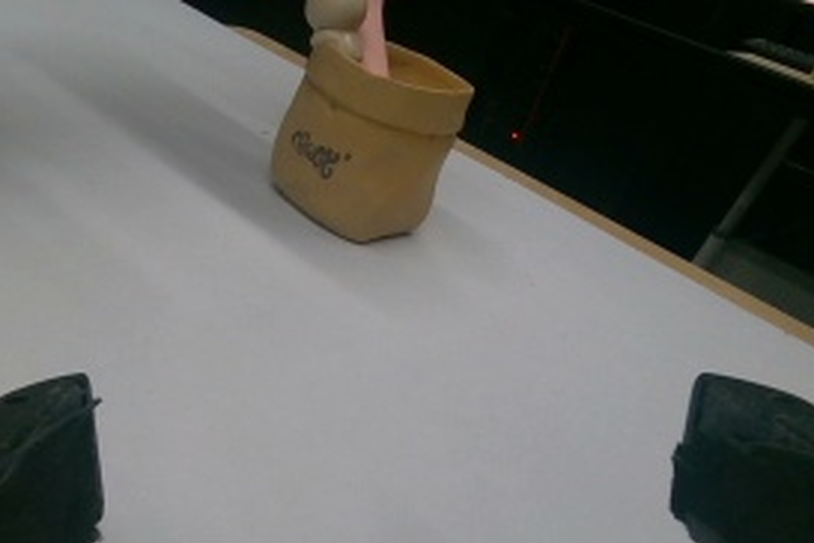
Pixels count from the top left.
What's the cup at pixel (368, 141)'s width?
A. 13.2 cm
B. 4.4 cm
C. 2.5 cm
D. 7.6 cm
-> D
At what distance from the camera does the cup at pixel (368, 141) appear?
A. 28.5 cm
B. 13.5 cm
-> A
